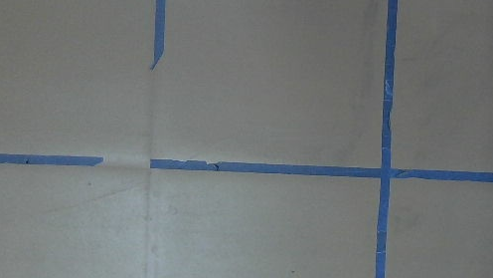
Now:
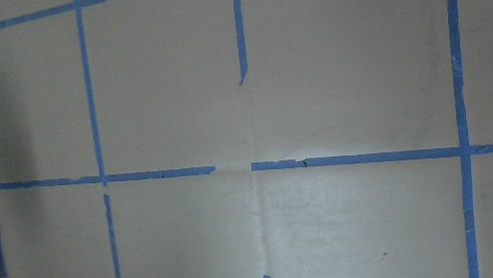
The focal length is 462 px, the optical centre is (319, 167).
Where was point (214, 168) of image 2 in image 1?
[101, 160]
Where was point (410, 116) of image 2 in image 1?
[338, 132]
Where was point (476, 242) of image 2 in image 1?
[385, 264]
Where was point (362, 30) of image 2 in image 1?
[300, 37]
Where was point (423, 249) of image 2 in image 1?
[333, 268]
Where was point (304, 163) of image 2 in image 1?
[216, 167]
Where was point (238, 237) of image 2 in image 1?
[119, 244]
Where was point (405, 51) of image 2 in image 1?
[340, 66]
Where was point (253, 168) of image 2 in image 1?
[153, 166]
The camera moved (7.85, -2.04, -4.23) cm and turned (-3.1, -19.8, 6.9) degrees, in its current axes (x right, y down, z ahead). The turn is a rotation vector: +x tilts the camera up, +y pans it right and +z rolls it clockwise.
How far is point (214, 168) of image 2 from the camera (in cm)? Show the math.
In image 1: (101, 160)
Lens distortion: small
With the camera's turn undone = (101, 160) rotated by (3.1, 19.8, -6.9) degrees = (274, 151)
Disparity in x = 274 − 214 = 60 px
Pixels from centre = 274 − 319 = -45 px
Depth = (focal length × move right − pixels from centre × move ahead) ÷ disparity = (462 × 7.85 − (-45) × (-4.23)) ÷ 60 = (3626.7 − 190.35) ÷ 60 = 3436.35 ÷ 60 = 57.3 cm
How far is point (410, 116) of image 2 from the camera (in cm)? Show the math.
In image 1: (338, 132)
Lens distortion: small
With the camera's turn undone = (338, 132) rotated by (3.1, 19.8, -6.9) degrees = (501, 90)
Disparity in x = 501 − 410 = 91 px
Pixels from centre = 501 − 319 = 182 px
Depth = (focal length × move right − pixels from centre × move ahead) ÷ disparity = (462 × 7.85 − 182 × (-4.23)) ÷ 91 = (3626.7 − (-769.86)) ÷ 91 = 4396.56 ÷ 91 = 48.3 cm
